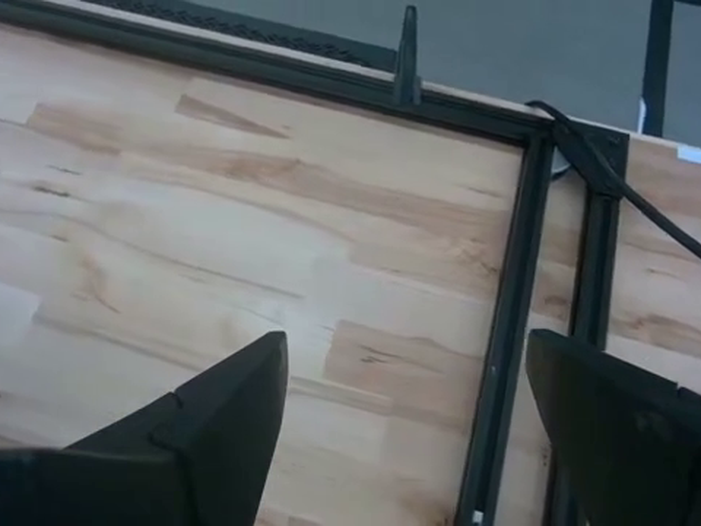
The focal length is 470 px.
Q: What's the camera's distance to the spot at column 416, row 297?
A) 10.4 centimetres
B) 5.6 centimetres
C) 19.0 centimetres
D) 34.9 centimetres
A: D)
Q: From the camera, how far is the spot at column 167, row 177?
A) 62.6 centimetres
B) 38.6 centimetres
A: B)
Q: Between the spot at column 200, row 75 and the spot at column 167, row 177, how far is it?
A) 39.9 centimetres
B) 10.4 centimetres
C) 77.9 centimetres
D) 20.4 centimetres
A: B)
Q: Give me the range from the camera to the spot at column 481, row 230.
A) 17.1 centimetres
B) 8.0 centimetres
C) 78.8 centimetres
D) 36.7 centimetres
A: D)
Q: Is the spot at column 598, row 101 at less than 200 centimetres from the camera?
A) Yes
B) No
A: A)
